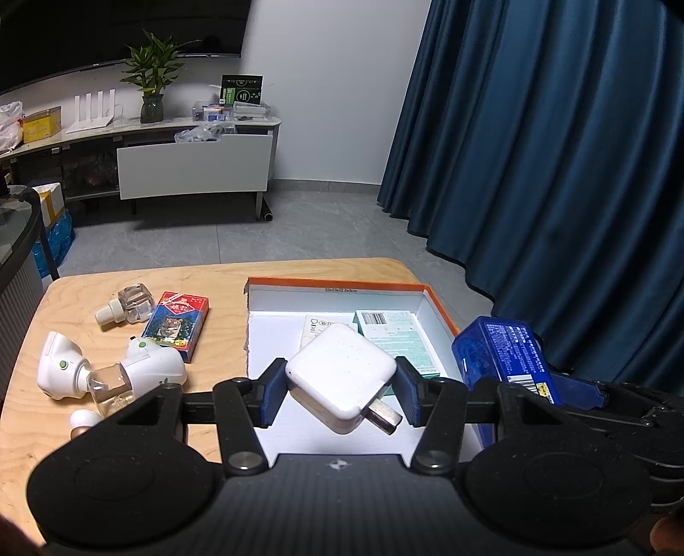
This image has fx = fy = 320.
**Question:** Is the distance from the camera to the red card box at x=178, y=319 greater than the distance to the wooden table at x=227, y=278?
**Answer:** nope

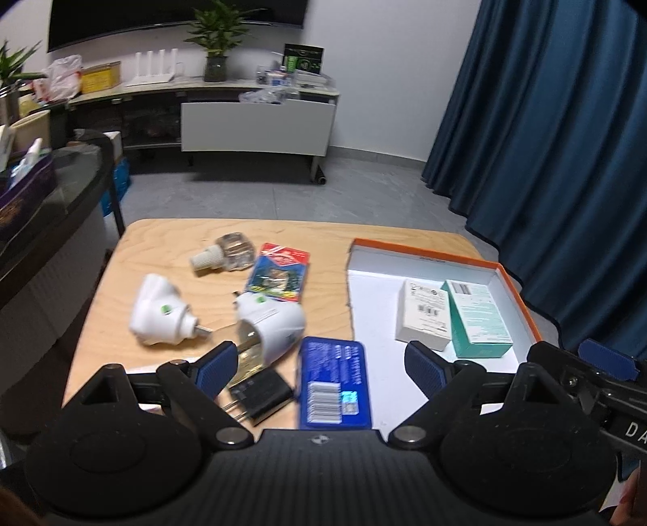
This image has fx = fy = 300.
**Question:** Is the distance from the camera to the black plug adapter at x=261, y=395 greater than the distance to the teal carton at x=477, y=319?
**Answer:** nope

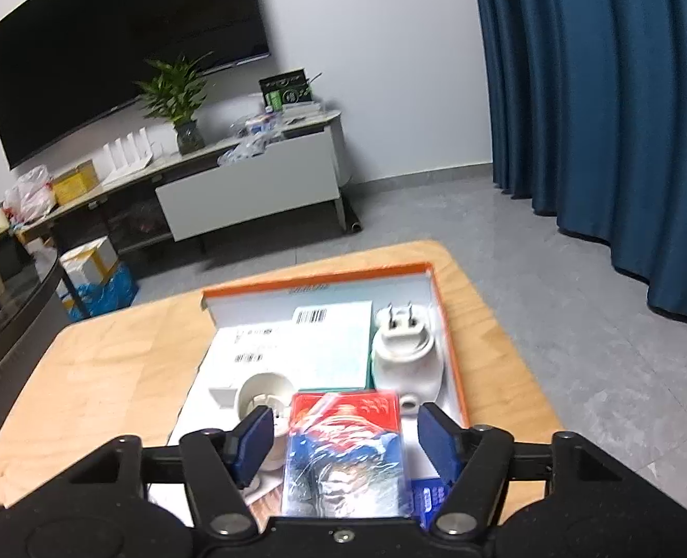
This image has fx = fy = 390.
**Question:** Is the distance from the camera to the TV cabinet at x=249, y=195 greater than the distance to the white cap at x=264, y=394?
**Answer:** yep

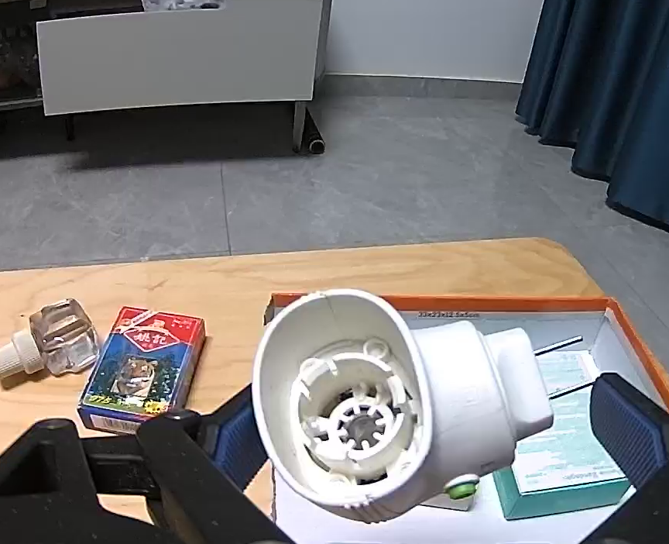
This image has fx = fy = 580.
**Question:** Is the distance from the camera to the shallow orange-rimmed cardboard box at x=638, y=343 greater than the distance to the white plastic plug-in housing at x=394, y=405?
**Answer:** yep

